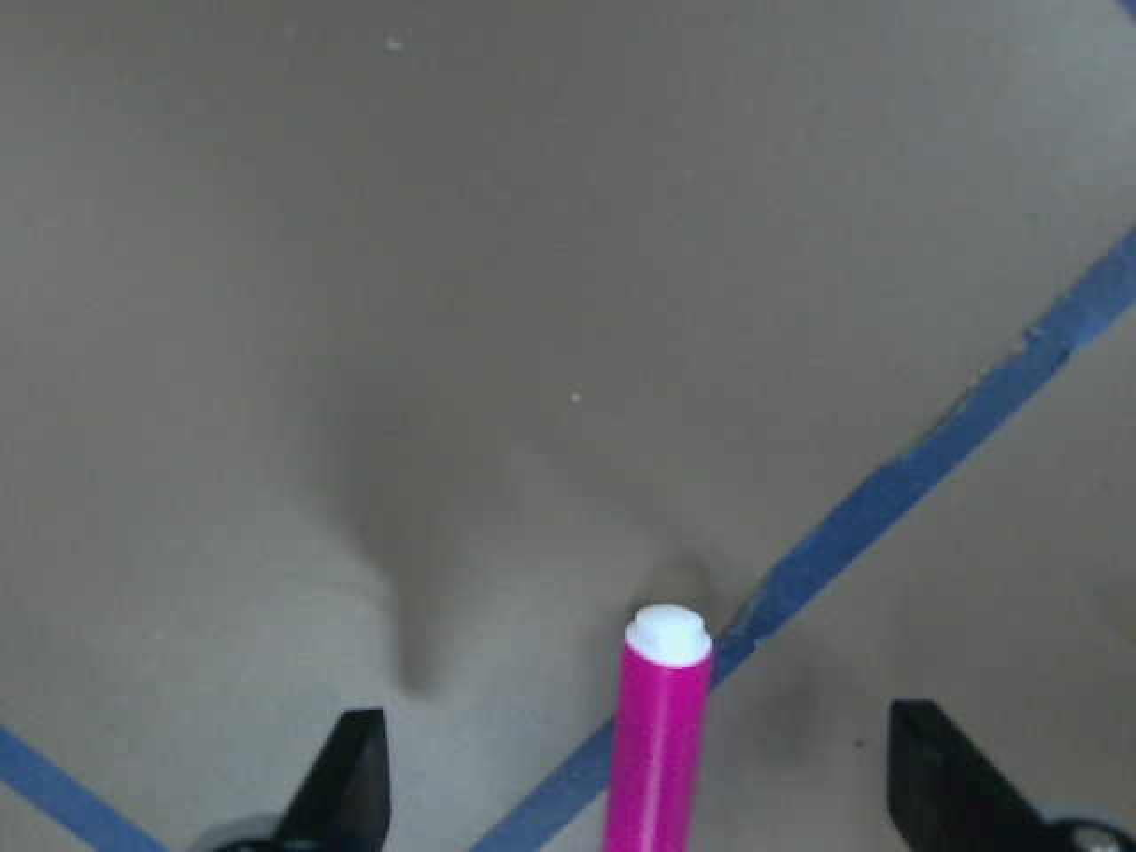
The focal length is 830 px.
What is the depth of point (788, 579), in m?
0.152
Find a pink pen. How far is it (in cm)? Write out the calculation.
Pixel: (655, 737)
Edge pixels: (614, 725), (702, 734)
Span in pixels = sqrt((702 - 614)**2 + (734 - 725)**2) = 88 px
Physical span ~ 1.6 cm
Depth = focal length * physical span / span in pixels = 830 * 1.6 / 88 = 15.1 cm
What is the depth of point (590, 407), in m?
0.145
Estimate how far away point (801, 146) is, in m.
0.136
